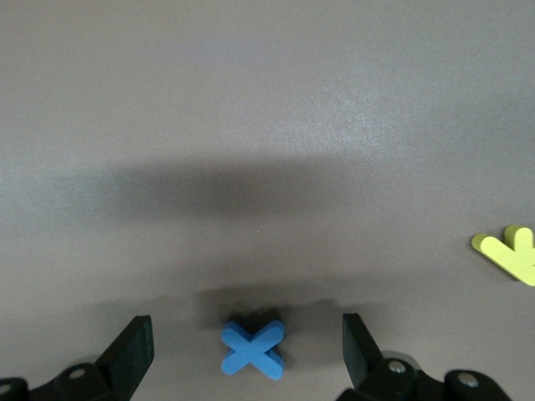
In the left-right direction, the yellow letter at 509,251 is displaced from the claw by 12.2 centimeters to the right.
